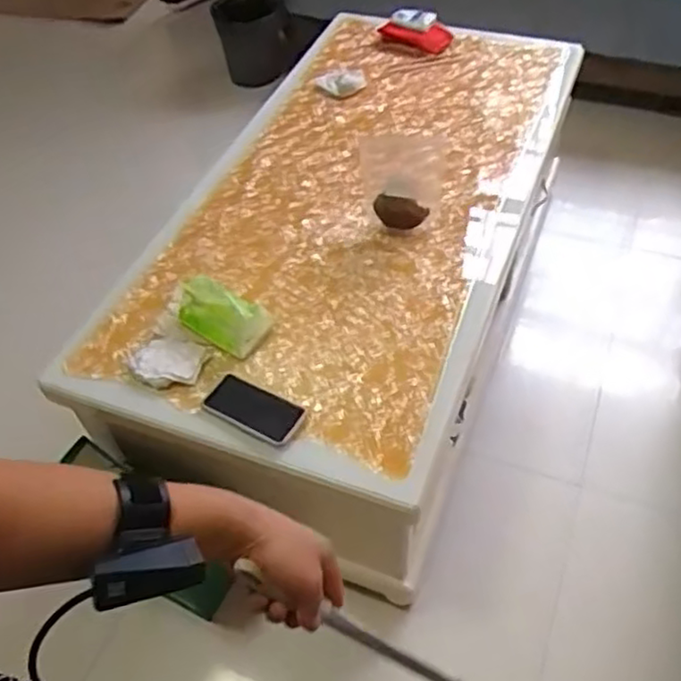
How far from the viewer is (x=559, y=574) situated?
1.37 m

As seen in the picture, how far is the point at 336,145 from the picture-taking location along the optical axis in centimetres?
156.1

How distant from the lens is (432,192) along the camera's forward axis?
1406 mm

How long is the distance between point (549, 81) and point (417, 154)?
42.6 cm

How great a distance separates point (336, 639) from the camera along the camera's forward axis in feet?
4.20

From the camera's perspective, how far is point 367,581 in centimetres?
127.4

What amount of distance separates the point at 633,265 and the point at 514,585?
5.396ft

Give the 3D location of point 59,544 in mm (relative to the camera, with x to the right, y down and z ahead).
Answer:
(-185, 134, 447)

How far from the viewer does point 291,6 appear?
2.38 metres

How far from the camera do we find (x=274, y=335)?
1.20m

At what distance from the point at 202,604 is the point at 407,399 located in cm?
58.8

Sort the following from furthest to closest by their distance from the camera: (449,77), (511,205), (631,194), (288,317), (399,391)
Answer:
(631,194) → (449,77) → (511,205) → (288,317) → (399,391)

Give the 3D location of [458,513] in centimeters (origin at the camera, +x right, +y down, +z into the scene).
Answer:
(24.7, 36.0, 140.4)

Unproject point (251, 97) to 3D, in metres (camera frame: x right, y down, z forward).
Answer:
(-0.343, -0.937, 2.632)

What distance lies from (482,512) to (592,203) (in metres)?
1.57

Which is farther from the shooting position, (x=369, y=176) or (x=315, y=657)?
(x=369, y=176)

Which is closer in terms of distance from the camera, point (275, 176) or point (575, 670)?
point (575, 670)

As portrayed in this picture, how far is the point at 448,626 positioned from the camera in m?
1.31

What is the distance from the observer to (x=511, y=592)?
1.34 m

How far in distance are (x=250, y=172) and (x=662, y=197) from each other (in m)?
1.62

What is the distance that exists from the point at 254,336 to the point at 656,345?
6.373ft

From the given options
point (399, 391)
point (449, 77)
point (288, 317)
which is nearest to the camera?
point (399, 391)

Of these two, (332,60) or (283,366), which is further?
(332,60)
